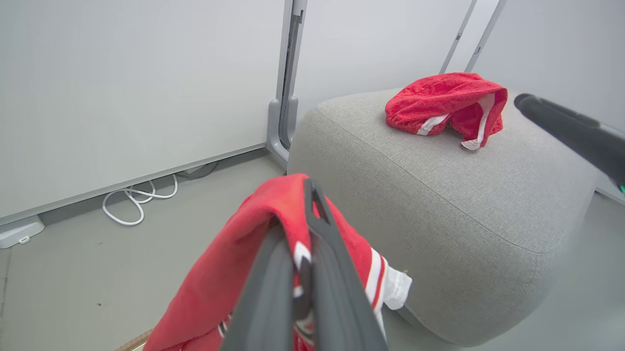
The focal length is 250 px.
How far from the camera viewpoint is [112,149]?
58.2cm

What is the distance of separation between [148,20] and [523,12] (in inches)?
59.11

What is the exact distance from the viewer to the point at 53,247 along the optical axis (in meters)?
0.552

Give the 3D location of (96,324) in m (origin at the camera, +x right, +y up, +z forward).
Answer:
(-0.419, -0.291, 0.455)

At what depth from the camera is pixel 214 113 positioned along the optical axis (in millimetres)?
705

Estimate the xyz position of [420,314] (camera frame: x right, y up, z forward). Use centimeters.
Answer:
(19.2, -24.7, 43.9)

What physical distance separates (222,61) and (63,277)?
61.9cm

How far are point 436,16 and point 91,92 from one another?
1.343m

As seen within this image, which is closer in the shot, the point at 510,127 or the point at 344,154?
the point at 344,154

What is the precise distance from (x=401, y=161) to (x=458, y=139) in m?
0.145

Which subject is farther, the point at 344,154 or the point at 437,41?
the point at 437,41

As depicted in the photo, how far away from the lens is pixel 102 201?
676mm

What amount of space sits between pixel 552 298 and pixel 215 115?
1.083 m

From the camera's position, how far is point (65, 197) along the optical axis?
1.875ft

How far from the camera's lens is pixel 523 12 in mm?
1080

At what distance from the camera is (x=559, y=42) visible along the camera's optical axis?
3.310 ft

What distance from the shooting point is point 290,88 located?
83.4cm

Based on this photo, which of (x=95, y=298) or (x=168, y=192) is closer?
(x=95, y=298)

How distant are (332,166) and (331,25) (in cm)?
53.5

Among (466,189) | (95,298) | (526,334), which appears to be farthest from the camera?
(526,334)

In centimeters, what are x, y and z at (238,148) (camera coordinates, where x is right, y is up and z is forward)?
(-25.1, 9.2, 83.8)

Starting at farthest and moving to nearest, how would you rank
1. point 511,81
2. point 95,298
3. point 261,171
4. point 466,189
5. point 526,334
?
point 511,81
point 261,171
point 526,334
point 95,298
point 466,189

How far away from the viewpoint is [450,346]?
0.530m
